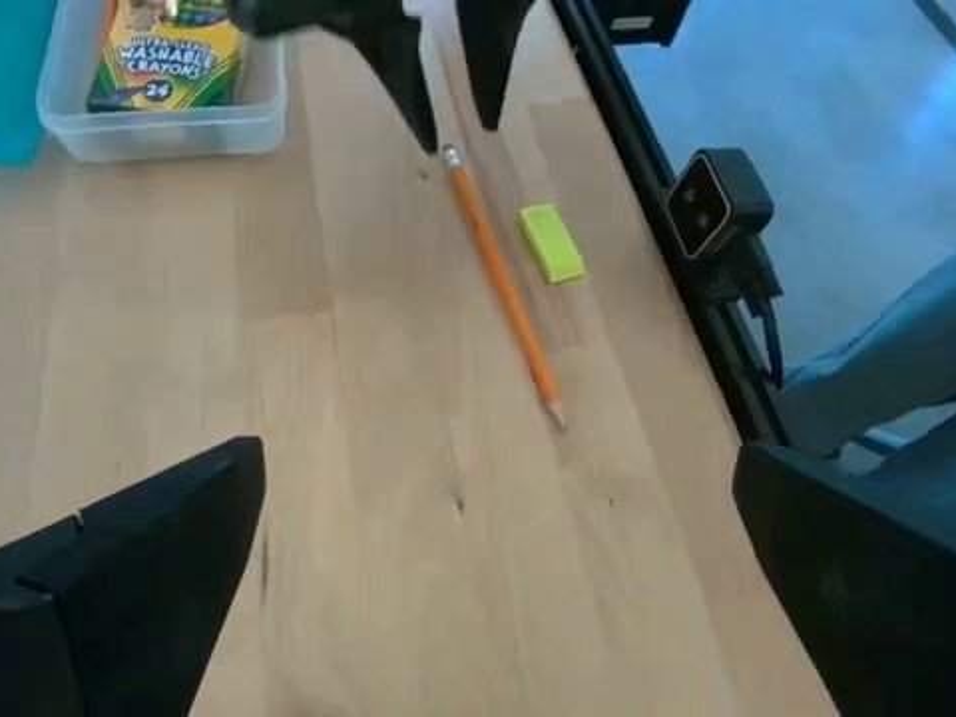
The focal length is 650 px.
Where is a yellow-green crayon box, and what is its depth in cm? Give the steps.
Location: (170, 60)
Opposite edges: (100, 55), (239, 55)
Size in the image = 239 - 100 = 139 px
Actual size: about 7.7 cm
Distance from the camera = focal length * actual size / size in the image = 650 * 7.7 / 139 = 36.0 cm
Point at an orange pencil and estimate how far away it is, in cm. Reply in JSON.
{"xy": [498, 271], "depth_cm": 35.0}
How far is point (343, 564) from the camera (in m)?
0.276
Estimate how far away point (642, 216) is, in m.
0.384
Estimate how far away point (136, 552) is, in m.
0.071
